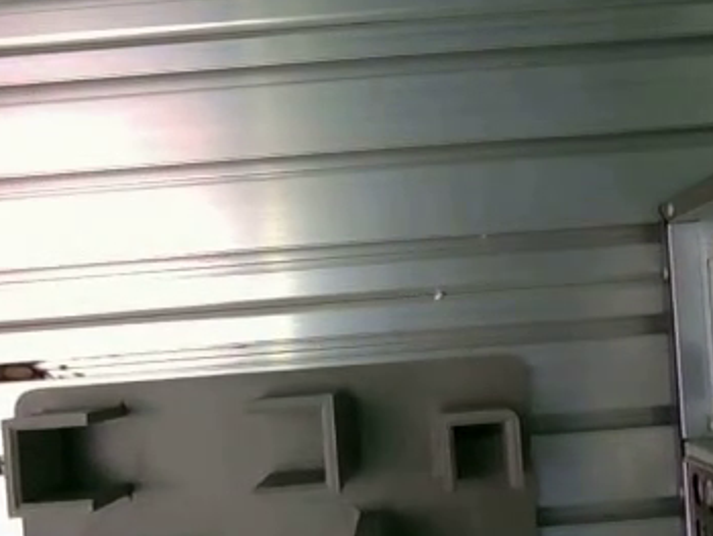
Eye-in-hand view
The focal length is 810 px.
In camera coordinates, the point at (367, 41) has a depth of 35.7 centimetres.
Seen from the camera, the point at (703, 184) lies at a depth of 28.9 centimetres.
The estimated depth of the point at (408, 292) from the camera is 34.7 centimetres.
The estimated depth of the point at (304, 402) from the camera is 30.4 centimetres.
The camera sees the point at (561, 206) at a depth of 34.5 centimetres.
